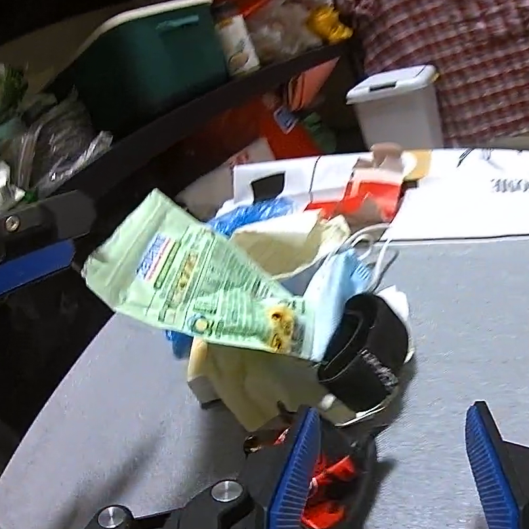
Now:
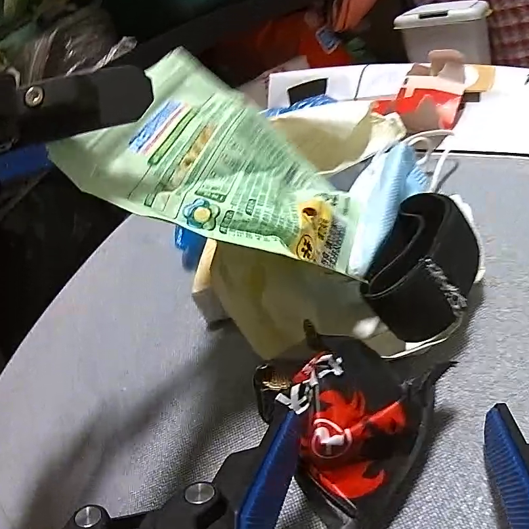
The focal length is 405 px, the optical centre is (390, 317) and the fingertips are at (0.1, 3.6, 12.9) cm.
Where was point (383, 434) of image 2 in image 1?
[339, 480]
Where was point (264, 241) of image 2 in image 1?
[248, 341]
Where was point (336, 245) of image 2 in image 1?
[299, 338]
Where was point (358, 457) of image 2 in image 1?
[323, 498]
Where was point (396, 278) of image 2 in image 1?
[344, 364]
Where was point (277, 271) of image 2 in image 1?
[257, 362]
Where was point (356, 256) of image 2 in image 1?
[315, 346]
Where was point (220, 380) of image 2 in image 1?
[215, 449]
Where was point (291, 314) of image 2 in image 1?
[268, 396]
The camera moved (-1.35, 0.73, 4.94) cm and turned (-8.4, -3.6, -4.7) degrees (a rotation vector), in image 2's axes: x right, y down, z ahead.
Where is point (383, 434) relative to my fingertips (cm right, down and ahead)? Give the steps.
Match in image 1: (339, 480)
Lens distortion: too large to triangulate
Depth by eye ≈ 11.9 cm
Right of the camera = (x − centre x) × depth / focal length = (383 − 390) × 11.9 / 405 = -0.2 cm
Down from the camera = (y − centre y) × depth / focal length = (434 − 317) × 11.9 / 405 = 3.4 cm
From the fingertips = (right, down, depth) − fingertips = (-0.2, 3.4, 11.9) − (0.1, 3.6, 12.9) = (-0.3, -0.2, -1.0) cm
Would closing now pinch that exact spot? yes
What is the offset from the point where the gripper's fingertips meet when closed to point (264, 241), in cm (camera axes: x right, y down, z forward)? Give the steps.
Match in image 1: (248, 341)
Lens distortion: too large to triangulate
Depth by eye ≈ 12.5 cm
Right of the camera ≈ -4.1 cm
Down from the camera ≈ -2.5 cm
From the fingertips = (right, down, depth) − fingertips = (-4.1, -2.5, 12.5) − (0.1, 3.6, 12.9) = (-4.2, -6.1, -0.4) cm
Would closing now pinch that exact spot? no
